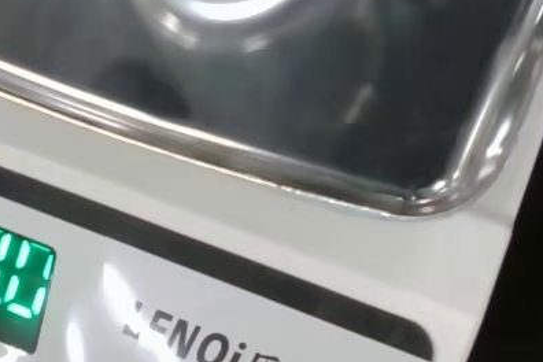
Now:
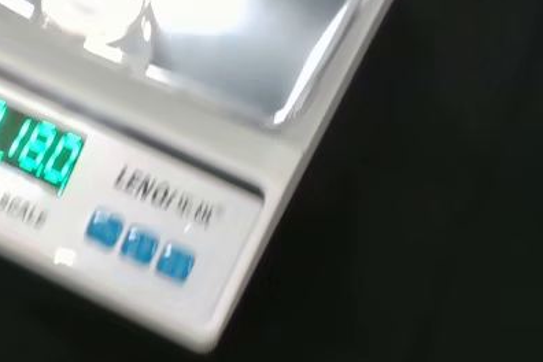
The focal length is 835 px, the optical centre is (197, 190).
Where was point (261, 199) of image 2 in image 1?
[426, 351]
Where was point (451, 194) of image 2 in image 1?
out of view
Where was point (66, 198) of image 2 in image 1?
[43, 361]
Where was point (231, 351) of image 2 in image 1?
out of view
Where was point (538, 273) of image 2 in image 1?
out of view
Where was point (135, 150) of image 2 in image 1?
[149, 265]
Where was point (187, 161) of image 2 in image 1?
[255, 279]
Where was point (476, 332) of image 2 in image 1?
out of view
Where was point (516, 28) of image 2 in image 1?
out of view
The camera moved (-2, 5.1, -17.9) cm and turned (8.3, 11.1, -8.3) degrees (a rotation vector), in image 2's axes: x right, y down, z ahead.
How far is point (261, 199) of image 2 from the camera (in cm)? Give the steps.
Same point in image 1: (426, 351)
Lens distortion: small
Without the rotation = (426, 351) rotated by (-8.3, -11.1, 8.3) degrees = (231, 494)
Shift in y = 494 - 199 = 295 px
Pixels from centre = 494 - 190 = 304 px
Depth = (focal length * move down - pixels from centre * move ahead) / shift = (835 * 5.1 - 304 * (-17.9)) / 295 = (4258.5 - (-5441.6)) / 295 = 9700.1 / 295 = 32.9 cm
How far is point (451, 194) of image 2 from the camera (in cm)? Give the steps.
Same point in image 1: out of view, so can't triangulate
Depth by eye ≈ 39.5 cm
